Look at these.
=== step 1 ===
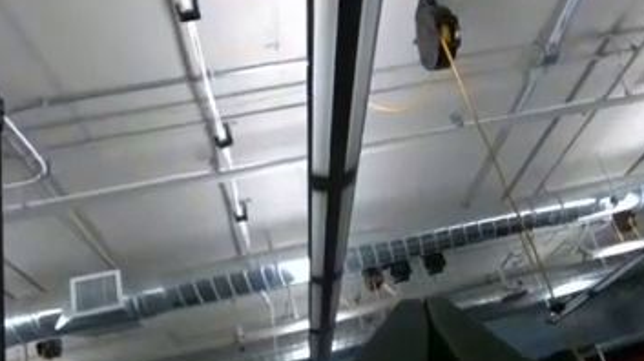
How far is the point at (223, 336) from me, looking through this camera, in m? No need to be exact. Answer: 4.8 m
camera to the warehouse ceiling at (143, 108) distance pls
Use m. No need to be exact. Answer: 2.9 m
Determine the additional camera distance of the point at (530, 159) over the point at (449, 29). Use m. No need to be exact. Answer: 1.3 m
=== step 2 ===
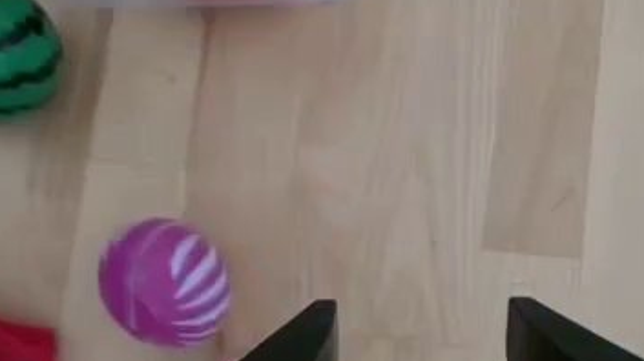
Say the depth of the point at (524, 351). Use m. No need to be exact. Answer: 0.1 m
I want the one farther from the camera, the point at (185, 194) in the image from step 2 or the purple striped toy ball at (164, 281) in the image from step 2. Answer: The point at (185, 194) in the image from step 2
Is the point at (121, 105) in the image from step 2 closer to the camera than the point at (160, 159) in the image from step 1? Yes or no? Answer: Yes
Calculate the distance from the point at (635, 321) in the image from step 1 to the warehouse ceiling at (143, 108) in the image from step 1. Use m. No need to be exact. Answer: 4.3 m
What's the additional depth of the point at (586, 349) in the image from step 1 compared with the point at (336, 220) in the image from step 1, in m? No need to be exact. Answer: 1.9 m
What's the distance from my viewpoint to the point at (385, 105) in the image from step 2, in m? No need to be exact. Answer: 0.3 m
